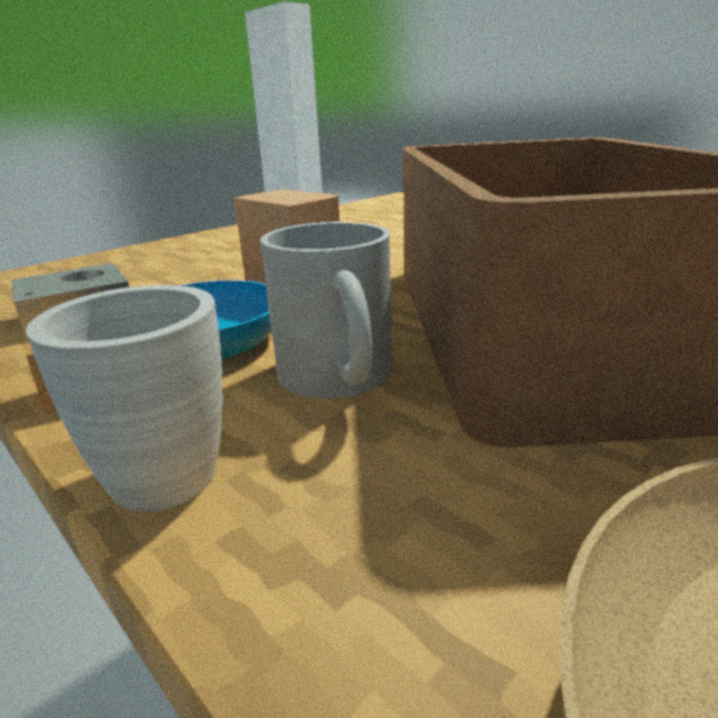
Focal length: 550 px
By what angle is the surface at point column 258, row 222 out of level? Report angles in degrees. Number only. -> 90
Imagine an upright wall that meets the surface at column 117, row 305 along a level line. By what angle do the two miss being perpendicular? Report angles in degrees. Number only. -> 89
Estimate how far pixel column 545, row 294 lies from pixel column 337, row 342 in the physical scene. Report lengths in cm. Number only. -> 10.6
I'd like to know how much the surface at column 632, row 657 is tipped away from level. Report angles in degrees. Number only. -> 39
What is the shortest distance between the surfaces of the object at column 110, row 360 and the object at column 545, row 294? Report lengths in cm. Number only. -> 10.3
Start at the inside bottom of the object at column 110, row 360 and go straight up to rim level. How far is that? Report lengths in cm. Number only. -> 7.2
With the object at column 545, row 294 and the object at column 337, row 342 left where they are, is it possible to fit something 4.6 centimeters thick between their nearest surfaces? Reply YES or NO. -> NO
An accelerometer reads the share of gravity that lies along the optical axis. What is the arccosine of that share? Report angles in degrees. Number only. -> 65
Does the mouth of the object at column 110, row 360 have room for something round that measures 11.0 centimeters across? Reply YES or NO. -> NO
